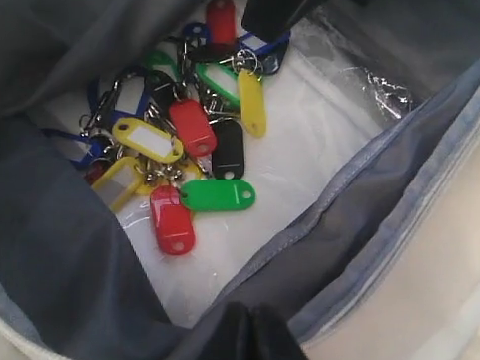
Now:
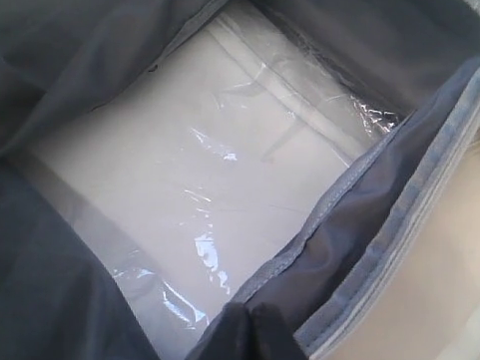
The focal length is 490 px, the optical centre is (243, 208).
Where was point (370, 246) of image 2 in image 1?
[383, 225]
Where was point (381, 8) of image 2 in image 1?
out of view
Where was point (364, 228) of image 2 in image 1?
[378, 207]
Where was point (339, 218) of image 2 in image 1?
[355, 196]
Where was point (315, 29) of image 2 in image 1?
[336, 7]
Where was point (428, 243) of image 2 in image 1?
[434, 227]
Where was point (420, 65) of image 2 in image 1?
[439, 51]
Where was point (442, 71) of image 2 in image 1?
[460, 59]
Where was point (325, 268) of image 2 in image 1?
[339, 242]
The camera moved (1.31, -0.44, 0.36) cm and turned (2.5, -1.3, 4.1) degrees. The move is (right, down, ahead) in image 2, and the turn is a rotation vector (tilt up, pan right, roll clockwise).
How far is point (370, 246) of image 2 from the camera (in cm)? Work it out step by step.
Match in image 1: (383, 225)
Lens distortion: small
Corrected for the turn = (383, 225) rotated by (-2.5, 1.3, -4.1) degrees = (397, 236)
Parallax in x = 397 - 370 = 27 px
Pixels from centre = 397 - 243 = 154 px
Depth = (focal length * move right - pixels from centre * move ahead) / parallax = (490 * 1.31 - 154 * 0.36) / 27 = (641.9 - 55.44) / 27 = 586.46 / 27 = 21.7 cm
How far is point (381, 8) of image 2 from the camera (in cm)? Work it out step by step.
Match in image 1: out of view, so can't triangulate
Depth ≈ 34.7 cm
